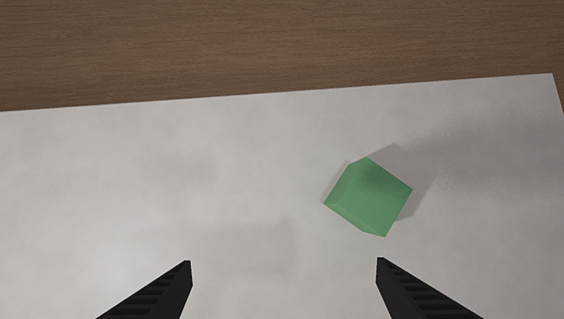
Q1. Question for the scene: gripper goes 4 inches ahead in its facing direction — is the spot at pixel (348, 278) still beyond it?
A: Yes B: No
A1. A

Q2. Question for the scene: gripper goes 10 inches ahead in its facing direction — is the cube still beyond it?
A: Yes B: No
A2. B

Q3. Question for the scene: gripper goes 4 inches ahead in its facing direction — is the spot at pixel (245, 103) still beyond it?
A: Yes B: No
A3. A

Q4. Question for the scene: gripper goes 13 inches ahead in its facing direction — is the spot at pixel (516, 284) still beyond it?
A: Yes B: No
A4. B

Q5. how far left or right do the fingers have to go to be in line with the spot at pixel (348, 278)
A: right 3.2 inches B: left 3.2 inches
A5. A

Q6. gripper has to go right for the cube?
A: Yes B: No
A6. A

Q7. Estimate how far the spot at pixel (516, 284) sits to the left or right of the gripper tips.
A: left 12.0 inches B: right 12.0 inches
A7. B

